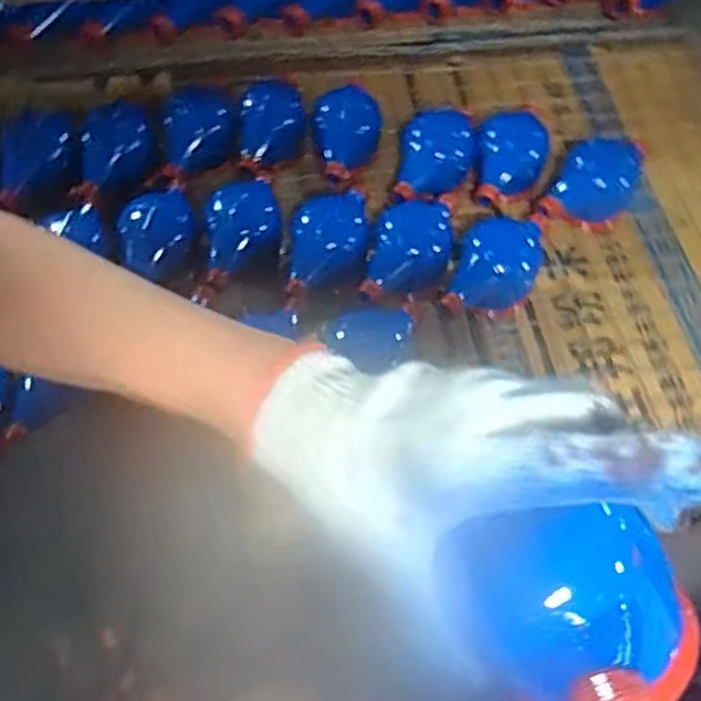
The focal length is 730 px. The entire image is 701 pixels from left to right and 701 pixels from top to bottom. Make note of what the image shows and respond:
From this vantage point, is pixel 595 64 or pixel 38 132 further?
pixel 595 64

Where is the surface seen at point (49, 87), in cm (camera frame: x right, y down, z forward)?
(-39.8, -34.7, 97.0)

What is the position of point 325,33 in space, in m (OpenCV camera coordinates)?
(-0.036, -0.453, 1.048)

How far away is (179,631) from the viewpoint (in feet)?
1.074

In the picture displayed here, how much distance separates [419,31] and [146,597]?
0.940m

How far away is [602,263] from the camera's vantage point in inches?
32.21

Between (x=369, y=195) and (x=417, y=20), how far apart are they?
1.093 ft

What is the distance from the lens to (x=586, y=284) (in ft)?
2.650

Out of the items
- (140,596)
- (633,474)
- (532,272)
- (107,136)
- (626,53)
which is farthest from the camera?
(626,53)

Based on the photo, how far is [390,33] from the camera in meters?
1.052

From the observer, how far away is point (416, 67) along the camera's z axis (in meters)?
0.979

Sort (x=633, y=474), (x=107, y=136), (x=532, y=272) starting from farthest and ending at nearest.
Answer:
(x=107, y=136)
(x=532, y=272)
(x=633, y=474)

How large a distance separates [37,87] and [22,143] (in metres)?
0.183

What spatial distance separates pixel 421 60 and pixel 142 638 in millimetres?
868

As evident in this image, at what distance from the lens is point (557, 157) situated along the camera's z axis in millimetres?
890

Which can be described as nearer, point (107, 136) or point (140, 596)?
point (140, 596)

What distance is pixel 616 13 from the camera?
3.367 ft

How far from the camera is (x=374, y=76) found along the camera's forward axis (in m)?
0.978

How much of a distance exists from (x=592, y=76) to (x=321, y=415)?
83.8 centimetres

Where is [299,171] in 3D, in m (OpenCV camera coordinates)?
(-0.062, -0.216, 0.886)

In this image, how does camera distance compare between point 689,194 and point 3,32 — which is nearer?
point 689,194

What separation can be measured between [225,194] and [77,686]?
0.567 metres

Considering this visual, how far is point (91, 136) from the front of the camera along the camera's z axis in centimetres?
83.5
